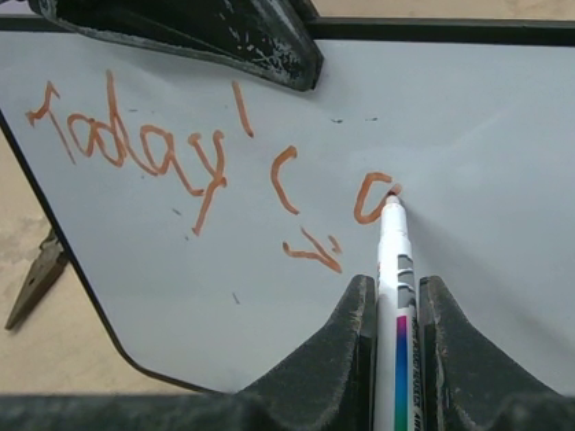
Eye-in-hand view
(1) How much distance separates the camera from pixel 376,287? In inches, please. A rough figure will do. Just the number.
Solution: 6
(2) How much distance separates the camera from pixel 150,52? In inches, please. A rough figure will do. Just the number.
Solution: 9
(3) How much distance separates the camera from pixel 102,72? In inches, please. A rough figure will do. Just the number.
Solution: 9
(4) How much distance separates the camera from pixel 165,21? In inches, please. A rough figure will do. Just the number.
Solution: 8
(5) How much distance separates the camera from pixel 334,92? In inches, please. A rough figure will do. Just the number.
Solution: 7
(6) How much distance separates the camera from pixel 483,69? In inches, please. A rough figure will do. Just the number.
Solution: 6
